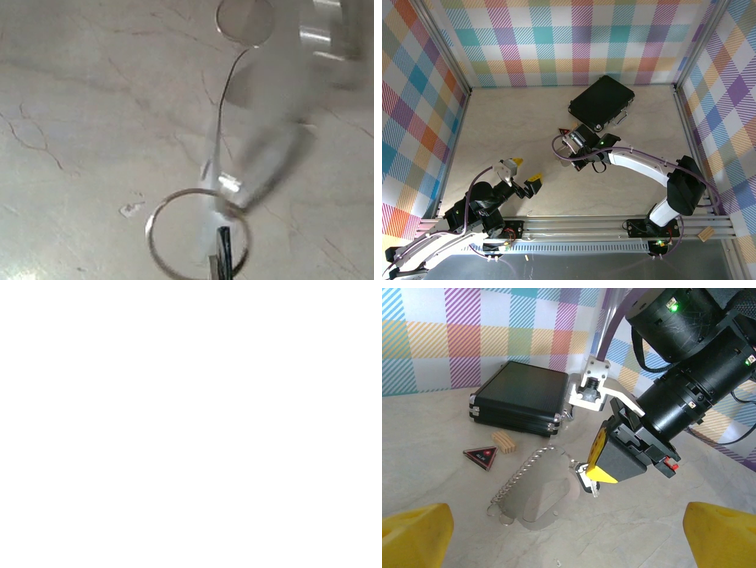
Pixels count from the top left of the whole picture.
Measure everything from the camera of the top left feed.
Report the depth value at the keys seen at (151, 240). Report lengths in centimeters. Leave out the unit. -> 21.7
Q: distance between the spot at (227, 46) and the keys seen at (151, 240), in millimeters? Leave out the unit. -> 93
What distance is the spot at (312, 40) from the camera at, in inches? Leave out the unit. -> 8.2
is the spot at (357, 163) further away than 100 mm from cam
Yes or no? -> Yes.
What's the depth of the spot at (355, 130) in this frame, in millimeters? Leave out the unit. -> 204
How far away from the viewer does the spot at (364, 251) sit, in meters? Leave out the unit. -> 0.201
